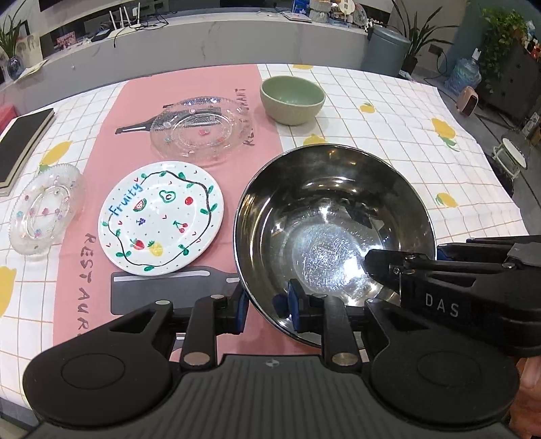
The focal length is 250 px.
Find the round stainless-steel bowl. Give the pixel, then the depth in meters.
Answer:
(331,209), 0.198 meters

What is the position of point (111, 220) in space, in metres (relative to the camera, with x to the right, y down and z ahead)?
(-0.182, -0.007, 0.247)

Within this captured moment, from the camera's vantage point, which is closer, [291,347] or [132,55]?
[291,347]

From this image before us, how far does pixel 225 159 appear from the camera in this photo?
0.318 m

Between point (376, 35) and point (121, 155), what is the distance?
1.537 meters

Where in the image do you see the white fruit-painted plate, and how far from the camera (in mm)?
(161,218), 259 mm

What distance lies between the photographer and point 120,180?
0.286m

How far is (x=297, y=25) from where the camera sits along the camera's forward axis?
1113 mm

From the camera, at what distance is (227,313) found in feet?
0.329

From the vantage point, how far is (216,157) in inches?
12.55

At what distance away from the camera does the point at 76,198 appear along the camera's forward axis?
0.264 m

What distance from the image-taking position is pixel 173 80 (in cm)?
42.6

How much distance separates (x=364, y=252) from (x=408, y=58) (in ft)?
6.224

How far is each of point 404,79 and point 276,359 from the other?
1848 millimetres

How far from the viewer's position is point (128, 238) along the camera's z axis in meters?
0.241

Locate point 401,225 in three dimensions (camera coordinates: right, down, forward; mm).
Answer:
(101, 0, 179)

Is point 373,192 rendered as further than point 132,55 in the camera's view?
No

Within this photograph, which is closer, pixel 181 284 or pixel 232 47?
pixel 181 284

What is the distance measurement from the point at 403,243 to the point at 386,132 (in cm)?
30.7
